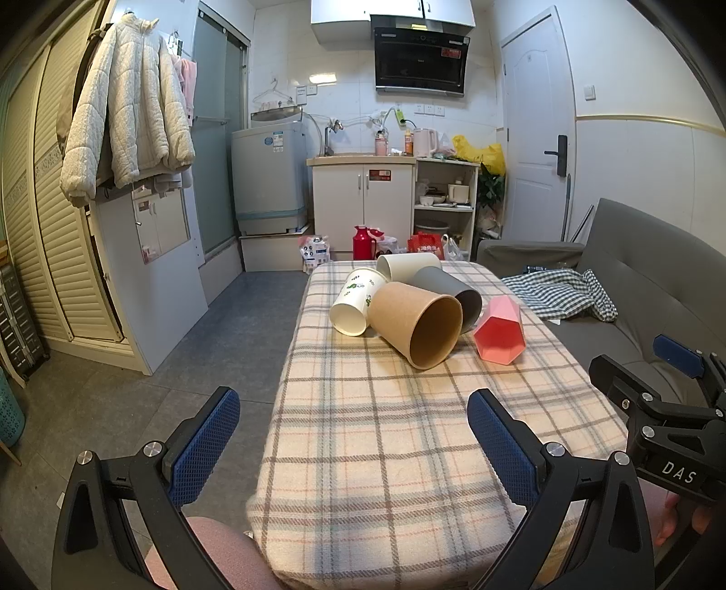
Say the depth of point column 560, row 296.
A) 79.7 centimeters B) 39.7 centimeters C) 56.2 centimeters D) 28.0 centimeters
A)
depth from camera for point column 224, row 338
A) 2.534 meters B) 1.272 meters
B)
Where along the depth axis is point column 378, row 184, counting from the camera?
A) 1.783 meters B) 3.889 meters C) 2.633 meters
A)
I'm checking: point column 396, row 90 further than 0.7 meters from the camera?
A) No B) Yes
B)
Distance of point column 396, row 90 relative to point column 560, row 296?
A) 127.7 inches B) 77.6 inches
B)
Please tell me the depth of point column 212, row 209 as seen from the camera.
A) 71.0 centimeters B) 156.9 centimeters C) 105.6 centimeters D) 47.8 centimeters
B)
